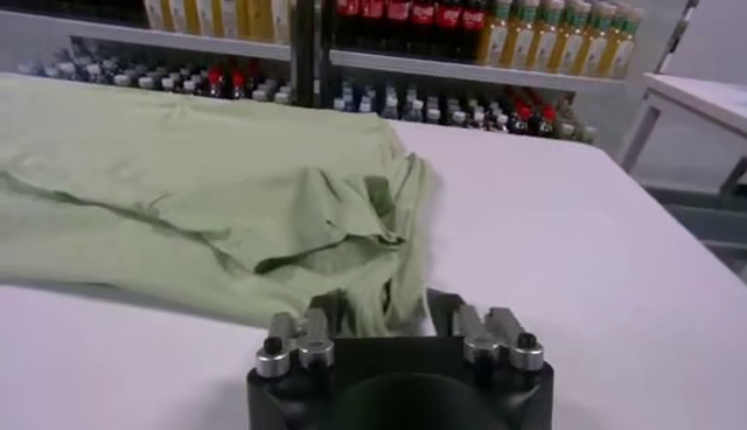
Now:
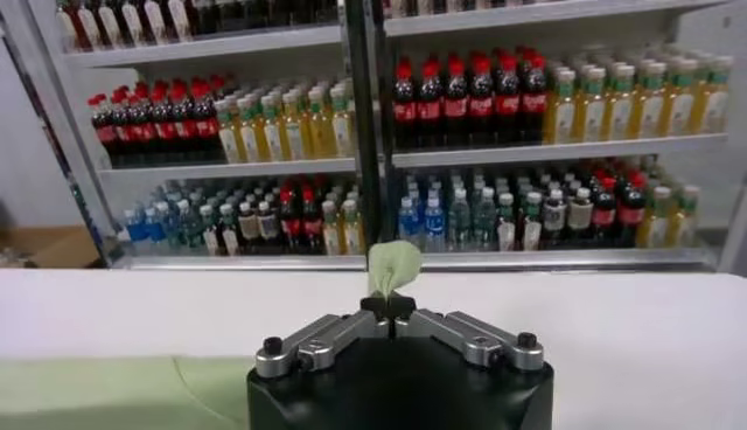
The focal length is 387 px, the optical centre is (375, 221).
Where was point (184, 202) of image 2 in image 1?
[95, 67]
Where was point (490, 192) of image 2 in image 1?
[420, 104]
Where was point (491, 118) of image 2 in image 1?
[431, 28]
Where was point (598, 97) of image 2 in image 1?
[529, 26]
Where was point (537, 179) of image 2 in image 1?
[465, 102]
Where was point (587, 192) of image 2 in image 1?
[506, 118]
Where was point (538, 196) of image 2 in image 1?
[463, 115]
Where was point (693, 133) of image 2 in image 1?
[601, 77]
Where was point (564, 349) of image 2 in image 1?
[442, 169]
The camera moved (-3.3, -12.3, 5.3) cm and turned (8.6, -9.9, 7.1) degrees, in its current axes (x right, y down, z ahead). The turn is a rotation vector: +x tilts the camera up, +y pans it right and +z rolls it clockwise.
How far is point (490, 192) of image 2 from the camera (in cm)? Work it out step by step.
Same point in image 1: (420, 104)
Lens distortion: small
With the camera's turn undone = (420, 104) rotated by (-8.6, 9.9, -7.1) degrees = (476, 154)
Disparity in y = 154 − 192 = -38 px
Pixels from centre = 154 − 221 = -67 px
Depth = (focal length × move down − pixels from centre × move ahead) / disparity = (387 × (-12.3) − (-67) × 5.3) / (-38) = (-4760.1 − (-355.1)) / (-38) = -4405 / (-38) = 115.9 cm
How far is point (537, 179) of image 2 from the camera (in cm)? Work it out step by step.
Same point in image 1: (465, 102)
Lens distortion: small
With the camera's turn undone = (465, 102) rotated by (-8.6, 9.9, -7.1) degrees = (522, 144)
Disparity in y = 144 − 179 = -35 px
Pixels from centre = 144 − 221 = -77 px
Depth = (focal length × move down − pixels from centre × move ahead) / disparity = (387 × (-12.3) − (-77) × 5.3) / (-35) = (-4760.1 − (-408.1)) / (-35) = -4352 / (-35) = 124.3 cm
